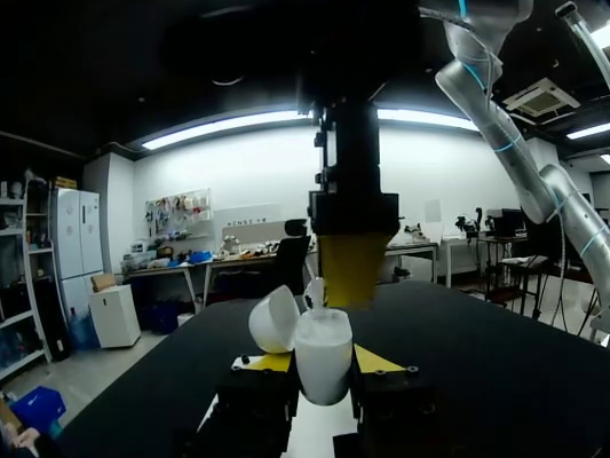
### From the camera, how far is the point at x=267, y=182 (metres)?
The depth is 3.16 metres.

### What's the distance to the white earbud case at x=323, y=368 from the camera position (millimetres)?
It's 79 millimetres away.

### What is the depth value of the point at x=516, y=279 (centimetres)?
Looks like 209 centimetres.

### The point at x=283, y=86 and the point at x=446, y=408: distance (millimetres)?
Somewhere around 3397 millimetres.

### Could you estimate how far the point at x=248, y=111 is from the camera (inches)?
Somewhere near 111 inches.

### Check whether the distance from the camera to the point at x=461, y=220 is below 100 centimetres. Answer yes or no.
no

